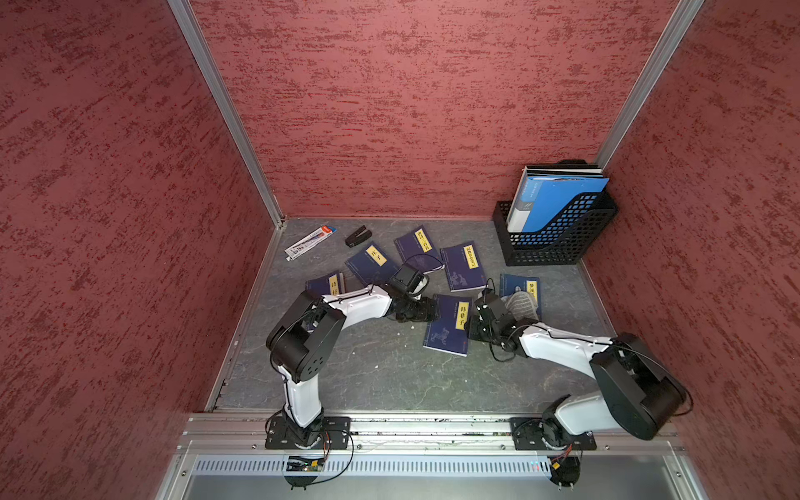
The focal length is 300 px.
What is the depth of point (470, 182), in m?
1.121
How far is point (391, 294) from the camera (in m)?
0.683
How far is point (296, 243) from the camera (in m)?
1.139
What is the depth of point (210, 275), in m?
0.847
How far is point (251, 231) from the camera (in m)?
1.065
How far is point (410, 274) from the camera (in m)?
0.761
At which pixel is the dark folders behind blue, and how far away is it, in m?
(531, 172), 0.942 m
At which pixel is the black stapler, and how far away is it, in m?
(363, 233), 1.160 m
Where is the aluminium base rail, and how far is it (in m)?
(206, 464), 0.716 m
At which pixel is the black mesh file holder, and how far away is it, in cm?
(544, 242), 112.0 cm
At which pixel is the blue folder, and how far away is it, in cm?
(537, 200), 95.8 cm
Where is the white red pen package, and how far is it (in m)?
(321, 233), 1.165 m
